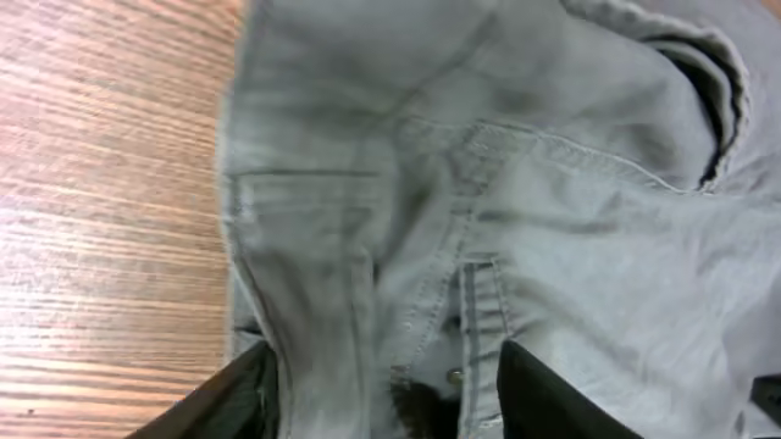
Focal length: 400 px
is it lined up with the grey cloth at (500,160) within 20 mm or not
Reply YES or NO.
NO.

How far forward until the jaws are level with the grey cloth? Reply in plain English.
Estimated 95 mm.

